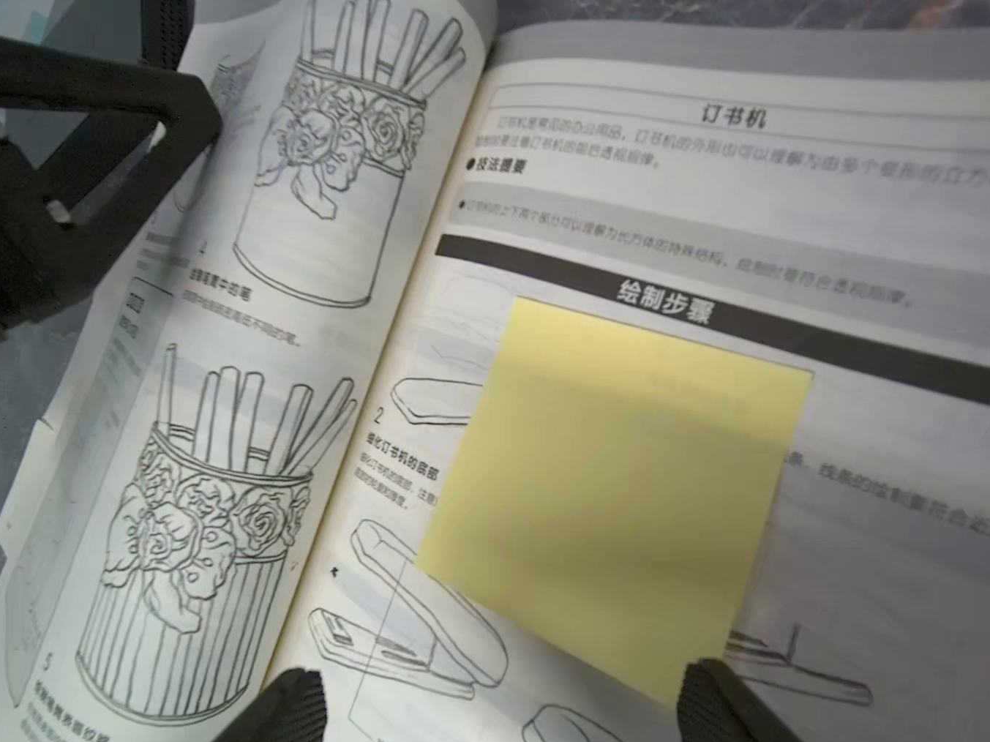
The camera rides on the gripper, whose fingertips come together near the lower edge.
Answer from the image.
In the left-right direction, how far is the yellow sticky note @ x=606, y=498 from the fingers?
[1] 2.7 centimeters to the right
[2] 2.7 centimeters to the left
[1] 2.7 centimeters to the right

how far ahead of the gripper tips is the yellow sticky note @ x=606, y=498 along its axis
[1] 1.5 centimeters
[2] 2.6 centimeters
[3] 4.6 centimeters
[3] 4.6 centimeters

